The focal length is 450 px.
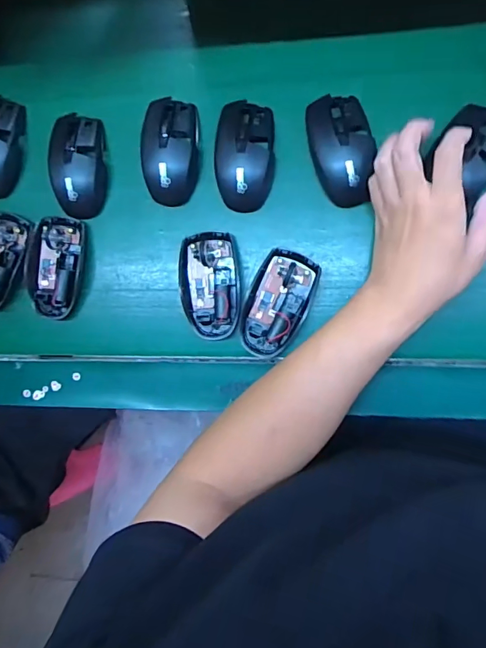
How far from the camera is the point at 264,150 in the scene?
16.92 inches

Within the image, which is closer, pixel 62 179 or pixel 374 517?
pixel 374 517

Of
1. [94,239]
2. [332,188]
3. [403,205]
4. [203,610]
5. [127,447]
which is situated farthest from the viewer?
[127,447]

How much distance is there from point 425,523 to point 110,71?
0.536 meters

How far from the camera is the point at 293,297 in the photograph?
44.1 cm

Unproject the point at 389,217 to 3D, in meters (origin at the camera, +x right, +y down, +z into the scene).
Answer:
(0.126, -0.091, 0.384)

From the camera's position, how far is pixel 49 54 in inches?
19.75

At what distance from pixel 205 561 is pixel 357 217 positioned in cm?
33.2

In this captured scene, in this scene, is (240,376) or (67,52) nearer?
(240,376)

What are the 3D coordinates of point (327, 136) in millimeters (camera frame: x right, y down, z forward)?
(77, -172, 408)

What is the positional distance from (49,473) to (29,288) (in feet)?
1.153

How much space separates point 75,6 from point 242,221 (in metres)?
0.283

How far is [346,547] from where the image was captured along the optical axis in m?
0.271

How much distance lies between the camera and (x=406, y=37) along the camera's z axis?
46.3cm

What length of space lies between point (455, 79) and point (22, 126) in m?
0.460

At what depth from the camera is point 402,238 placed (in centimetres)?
37.4

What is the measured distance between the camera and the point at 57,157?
0.451 meters

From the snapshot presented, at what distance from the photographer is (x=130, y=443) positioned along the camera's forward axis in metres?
0.911

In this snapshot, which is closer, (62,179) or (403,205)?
(403,205)

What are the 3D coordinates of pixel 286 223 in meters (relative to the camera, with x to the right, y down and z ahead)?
(0.044, -0.103, 0.460)

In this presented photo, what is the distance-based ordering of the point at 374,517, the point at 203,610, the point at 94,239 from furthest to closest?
the point at 94,239
the point at 374,517
the point at 203,610

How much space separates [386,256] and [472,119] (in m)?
0.154

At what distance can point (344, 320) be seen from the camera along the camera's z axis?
1.313ft
